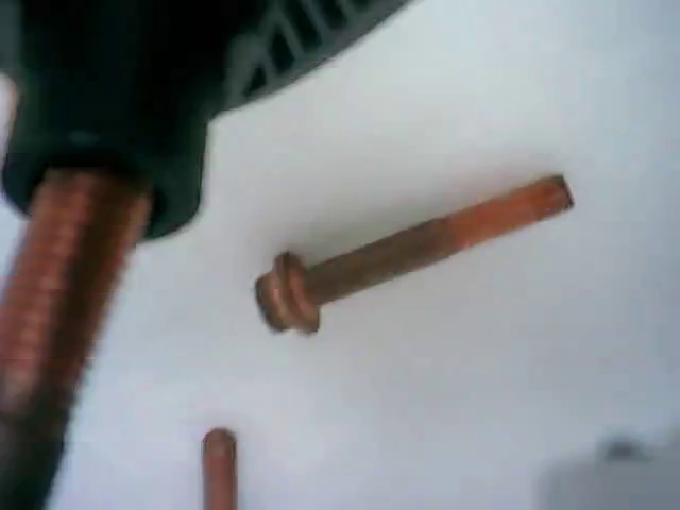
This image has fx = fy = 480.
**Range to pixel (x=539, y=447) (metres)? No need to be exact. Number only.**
0.22

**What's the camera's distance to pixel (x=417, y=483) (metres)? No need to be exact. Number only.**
0.20

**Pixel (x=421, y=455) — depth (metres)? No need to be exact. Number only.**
0.21

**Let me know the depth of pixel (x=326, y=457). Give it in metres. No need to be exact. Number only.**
0.21

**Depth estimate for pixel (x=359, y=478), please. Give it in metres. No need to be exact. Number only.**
0.20

